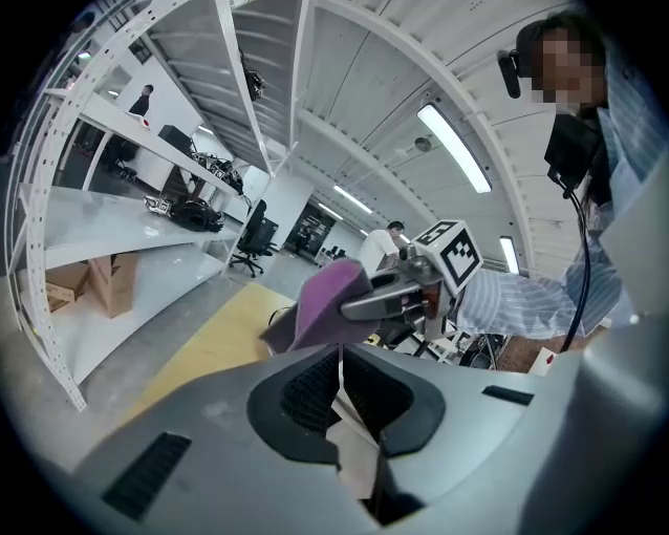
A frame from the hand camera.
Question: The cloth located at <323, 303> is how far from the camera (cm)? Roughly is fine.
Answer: 20 centimetres

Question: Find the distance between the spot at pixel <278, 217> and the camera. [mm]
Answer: 5124 millimetres

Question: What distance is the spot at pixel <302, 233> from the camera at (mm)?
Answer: 5027 millimetres

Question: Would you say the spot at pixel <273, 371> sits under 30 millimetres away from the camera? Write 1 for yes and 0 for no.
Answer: 0

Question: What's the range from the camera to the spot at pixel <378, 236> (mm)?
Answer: 1979 millimetres

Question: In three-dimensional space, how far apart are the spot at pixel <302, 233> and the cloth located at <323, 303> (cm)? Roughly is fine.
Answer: 507 centimetres

